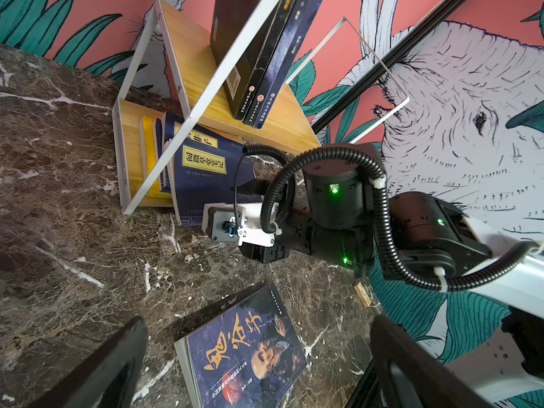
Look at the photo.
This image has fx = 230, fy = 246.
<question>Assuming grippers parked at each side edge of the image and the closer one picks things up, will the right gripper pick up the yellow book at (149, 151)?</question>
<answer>no</answer>
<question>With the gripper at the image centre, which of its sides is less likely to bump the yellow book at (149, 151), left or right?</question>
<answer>right</answer>
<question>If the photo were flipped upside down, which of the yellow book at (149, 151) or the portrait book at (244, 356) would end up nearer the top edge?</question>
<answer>the portrait book</answer>
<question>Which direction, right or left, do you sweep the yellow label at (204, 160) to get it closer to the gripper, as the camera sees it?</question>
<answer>right</answer>
